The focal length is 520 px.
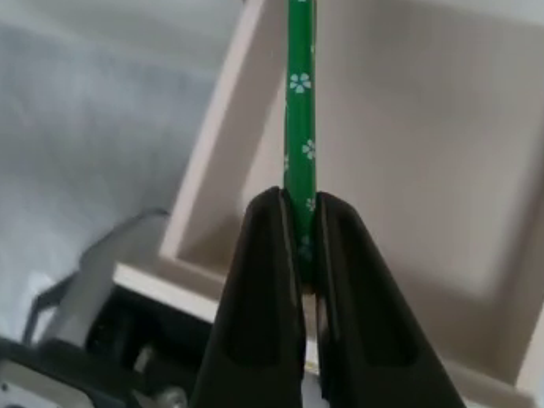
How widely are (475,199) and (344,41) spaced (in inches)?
9.31

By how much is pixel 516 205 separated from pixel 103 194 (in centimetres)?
78.3

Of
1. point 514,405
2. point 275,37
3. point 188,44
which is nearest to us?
point 514,405

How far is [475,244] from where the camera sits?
1.856 feet

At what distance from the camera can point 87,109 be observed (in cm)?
107.5

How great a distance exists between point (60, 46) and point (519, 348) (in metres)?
1.038

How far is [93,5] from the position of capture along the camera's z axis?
0.699 metres

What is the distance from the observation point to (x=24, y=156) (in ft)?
3.632

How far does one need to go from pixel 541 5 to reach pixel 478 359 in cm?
34.8

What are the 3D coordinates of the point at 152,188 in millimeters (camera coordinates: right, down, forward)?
(-237, -31, 1026)

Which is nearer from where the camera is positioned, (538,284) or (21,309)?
(538,284)

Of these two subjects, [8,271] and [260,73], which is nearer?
[260,73]

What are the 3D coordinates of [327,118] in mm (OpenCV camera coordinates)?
(66, -100, 618)

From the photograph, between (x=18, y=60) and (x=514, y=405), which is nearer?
(x=514, y=405)

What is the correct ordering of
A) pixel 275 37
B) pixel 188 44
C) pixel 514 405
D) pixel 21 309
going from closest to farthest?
pixel 514 405 → pixel 275 37 → pixel 188 44 → pixel 21 309

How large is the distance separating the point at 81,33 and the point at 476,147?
0.657 meters

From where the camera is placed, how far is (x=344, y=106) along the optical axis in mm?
617

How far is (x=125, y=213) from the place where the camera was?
40.89 inches

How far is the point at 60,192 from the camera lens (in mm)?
1080

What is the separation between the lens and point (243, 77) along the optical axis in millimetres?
514

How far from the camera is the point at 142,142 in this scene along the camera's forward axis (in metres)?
1.038

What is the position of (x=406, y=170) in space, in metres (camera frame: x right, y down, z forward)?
(0.153, -0.037, 0.594)

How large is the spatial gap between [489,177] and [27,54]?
3.227 feet
